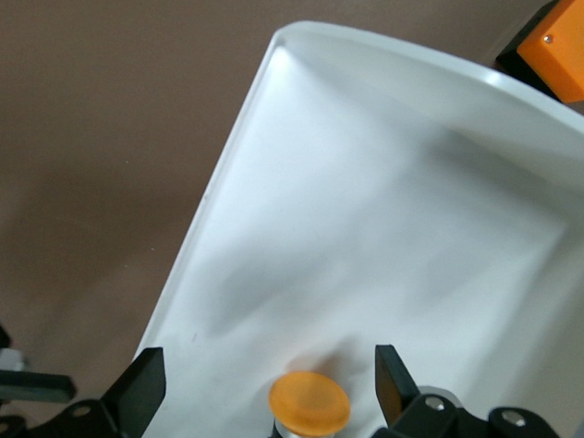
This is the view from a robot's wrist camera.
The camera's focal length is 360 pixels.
farther one between point (356, 266) and point (419, 43) ... Point (419, 43).
camera-to-button seen at (308, 404) distance ... 16.2 cm.
estimated depth of point (103, 361) ... 40.7 cm.
point (141, 15) to the button seen at (308, 404) dist ... 37.0 cm.
estimated depth of point (129, 369) ... 12.8 cm.
depth of point (86, 225) ... 37.8 cm.
camera-to-point (141, 15) distance ... 34.6 cm.
